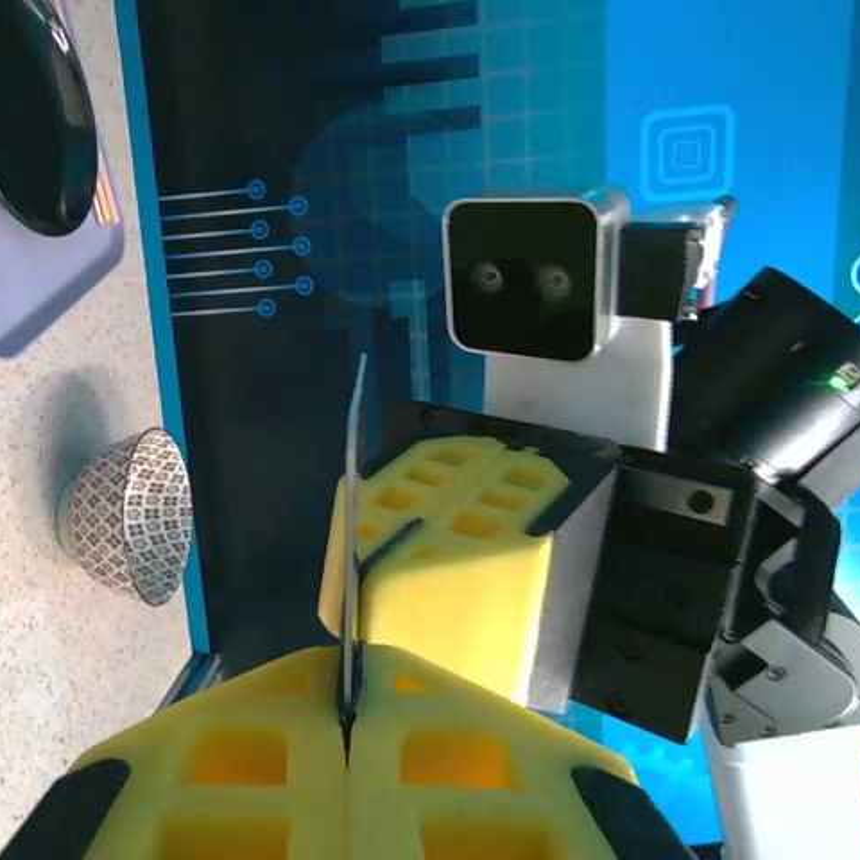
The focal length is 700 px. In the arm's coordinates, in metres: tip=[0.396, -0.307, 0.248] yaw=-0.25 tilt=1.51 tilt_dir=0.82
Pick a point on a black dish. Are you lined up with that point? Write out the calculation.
Black dish: pixel (17, 108)
Spot straight below the gripper: left of the image
Error right in the image ~ 0.103 m
Error up in the image ~ 0.352 m
Image right, in the arm's axes = (cos(yaw), sin(yaw)) = (cos(-0.25), sin(-0.25)) = (0.969, -0.247)
Image up, in the arm's axes = (-sin(yaw), cos(yaw)) = (0.247, 0.969)
Move = error right * image right + error up * image up = 0.103 * (0.969, -0.247) + 0.352 * (0.247, 0.969) = (0.187, 0.316) m
Goal = tip + move = (0.396, -0.307) + (0.187, 0.316) = (0.583, 0.009) m
Length of the move = sqrt(0.187**2 + 0.316**2) = 0.367 m
Lined up (within 0.02 m)? 0.367 >= 0.02, so no
